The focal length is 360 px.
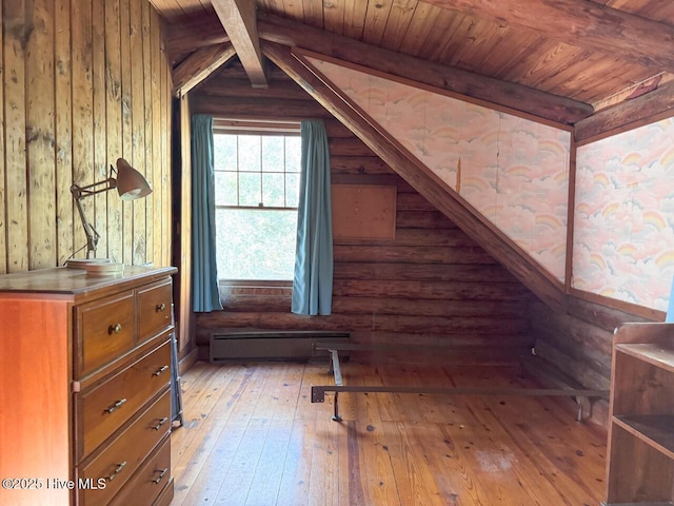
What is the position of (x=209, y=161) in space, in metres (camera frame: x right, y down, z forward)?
(-1.22, -0.87, 3.47)

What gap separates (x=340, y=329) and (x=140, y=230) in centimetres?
208

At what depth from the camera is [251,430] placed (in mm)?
2346

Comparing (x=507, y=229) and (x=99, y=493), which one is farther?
(x=507, y=229)

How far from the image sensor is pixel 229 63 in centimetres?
349

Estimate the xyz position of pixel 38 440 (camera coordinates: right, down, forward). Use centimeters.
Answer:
(-86, 54, 105)

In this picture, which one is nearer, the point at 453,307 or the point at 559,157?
the point at 559,157

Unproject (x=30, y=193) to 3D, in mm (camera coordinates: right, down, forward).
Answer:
(-1250, -242, 1485)

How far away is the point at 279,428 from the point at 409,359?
1749 mm

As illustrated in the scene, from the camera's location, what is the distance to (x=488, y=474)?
196cm

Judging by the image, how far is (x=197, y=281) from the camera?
3.50 meters

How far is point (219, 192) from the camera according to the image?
367 centimetres

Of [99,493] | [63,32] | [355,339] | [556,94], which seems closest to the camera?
[99,493]

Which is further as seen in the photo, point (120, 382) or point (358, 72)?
point (358, 72)

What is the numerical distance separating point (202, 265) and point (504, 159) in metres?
2.74

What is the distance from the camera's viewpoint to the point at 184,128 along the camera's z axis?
317 centimetres

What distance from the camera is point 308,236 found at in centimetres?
353

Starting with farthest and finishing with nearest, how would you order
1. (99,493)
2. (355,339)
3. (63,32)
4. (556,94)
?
(355,339) > (556,94) > (63,32) > (99,493)

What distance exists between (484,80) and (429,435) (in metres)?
2.42

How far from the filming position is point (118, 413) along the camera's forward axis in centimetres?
127

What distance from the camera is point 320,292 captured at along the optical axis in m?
3.61

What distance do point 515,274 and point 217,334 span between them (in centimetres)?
278

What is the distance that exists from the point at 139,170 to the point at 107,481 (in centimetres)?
188
